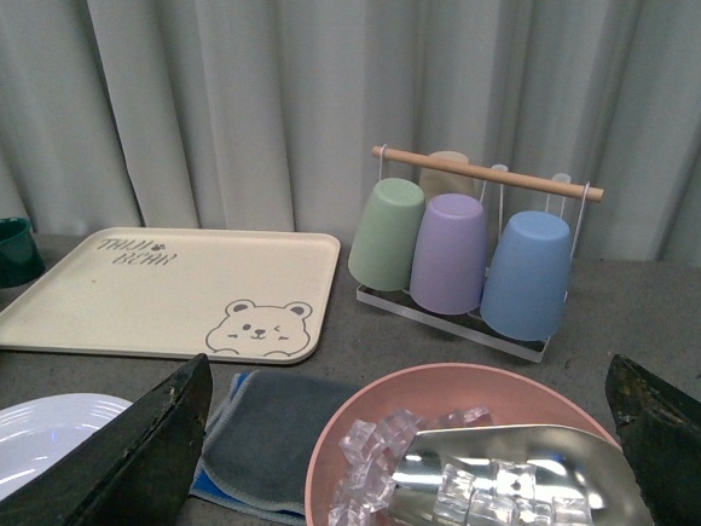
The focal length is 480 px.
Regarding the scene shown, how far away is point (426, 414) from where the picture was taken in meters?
0.366

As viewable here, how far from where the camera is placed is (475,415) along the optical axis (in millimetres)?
353

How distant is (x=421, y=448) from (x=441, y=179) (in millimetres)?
335

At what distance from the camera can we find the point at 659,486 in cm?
8.4

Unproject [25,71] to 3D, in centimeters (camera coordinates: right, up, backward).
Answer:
(-41.4, 24.4, -61.4)

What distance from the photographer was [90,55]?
0.615 meters

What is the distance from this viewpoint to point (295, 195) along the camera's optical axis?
0.708m

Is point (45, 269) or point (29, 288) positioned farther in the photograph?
point (45, 269)

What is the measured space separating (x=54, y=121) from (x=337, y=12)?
41.1 centimetres

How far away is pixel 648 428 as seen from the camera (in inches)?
3.38

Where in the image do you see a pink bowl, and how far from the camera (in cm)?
(397, 404), 35.8 cm

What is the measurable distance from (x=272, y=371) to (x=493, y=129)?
0.408 meters

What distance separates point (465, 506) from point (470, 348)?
10.23 inches

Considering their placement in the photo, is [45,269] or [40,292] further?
[45,269]

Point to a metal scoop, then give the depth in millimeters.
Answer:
(528, 483), 284 millimeters

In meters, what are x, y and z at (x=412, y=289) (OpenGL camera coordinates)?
(0.066, -0.028, -0.508)

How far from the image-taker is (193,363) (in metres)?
0.094

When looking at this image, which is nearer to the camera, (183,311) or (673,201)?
(183,311)

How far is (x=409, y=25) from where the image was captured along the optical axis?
22.14 inches
